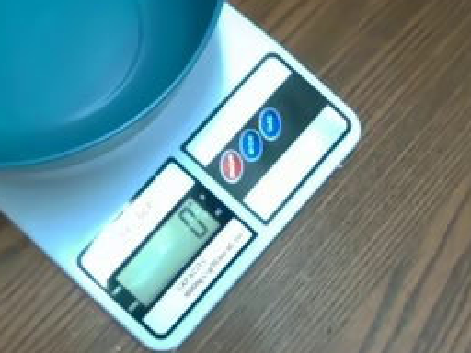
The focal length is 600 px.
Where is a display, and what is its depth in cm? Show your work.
Location: (188, 228)
Endpoints: (131, 292), (204, 210)
Apparent size = √((204 − 131)² + (292 − 210)²) = 110 px
Actual size ≈ 5.2 cm
Depth = focal length × actual size / apparent size = 600 × 5.2 / 110 = 28.4 cm
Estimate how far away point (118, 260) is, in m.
0.279
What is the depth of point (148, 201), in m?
0.284
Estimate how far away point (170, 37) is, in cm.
27.2
